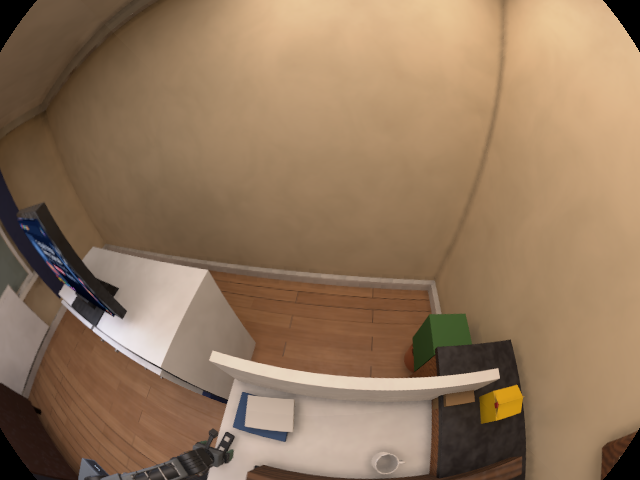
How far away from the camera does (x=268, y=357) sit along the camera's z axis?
5.167ft

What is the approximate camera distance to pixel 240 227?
6.004 ft

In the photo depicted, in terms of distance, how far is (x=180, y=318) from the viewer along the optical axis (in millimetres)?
816

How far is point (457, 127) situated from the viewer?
1029mm

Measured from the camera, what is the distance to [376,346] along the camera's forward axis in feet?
5.295

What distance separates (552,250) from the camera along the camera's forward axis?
1.823ft

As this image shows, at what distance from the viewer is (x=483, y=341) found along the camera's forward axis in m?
0.976

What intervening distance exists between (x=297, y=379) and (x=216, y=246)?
1.803 m

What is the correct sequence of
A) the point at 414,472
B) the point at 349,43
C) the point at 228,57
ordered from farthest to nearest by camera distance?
the point at 228,57, the point at 349,43, the point at 414,472

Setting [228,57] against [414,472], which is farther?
[228,57]

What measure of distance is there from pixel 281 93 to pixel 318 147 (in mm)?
402

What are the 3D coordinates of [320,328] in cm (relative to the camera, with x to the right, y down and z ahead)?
(0.4, 73.7, 176.6)

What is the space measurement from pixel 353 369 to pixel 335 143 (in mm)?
1581

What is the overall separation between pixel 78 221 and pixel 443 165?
4.545m

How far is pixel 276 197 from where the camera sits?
1.575m

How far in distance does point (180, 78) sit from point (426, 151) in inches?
65.41

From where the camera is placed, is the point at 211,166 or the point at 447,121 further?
the point at 211,166

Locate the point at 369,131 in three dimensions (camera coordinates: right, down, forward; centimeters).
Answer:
(28.5, -62.6, 116.5)

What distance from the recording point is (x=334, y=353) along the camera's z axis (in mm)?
1594

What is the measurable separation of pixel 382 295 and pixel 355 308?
11.55 inches

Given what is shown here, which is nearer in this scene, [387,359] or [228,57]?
[228,57]

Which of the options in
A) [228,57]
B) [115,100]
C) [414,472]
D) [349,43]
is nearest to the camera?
[414,472]

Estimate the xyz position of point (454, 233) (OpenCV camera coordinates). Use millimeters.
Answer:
(1058, -51, 1542)
